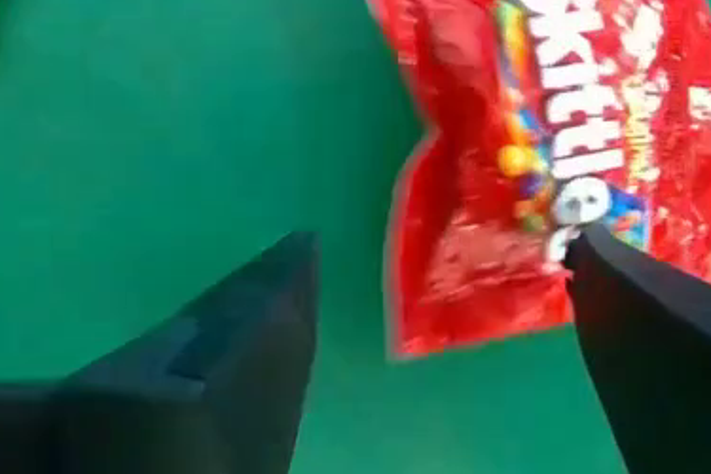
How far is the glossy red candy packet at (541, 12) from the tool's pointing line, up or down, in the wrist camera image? up: 1.5 inches
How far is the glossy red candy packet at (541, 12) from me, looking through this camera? about 4.4 inches
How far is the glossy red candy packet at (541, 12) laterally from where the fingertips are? right: 0.7 inches
